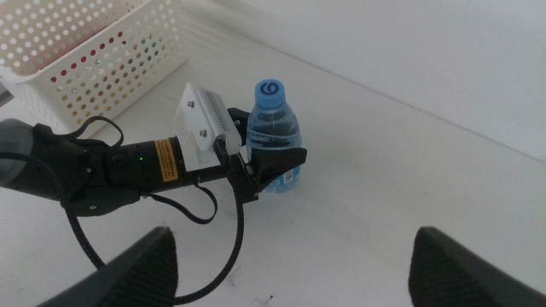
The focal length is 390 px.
- measured fingertip distance to the bottle located at column 275, row 128: 288 millimeters
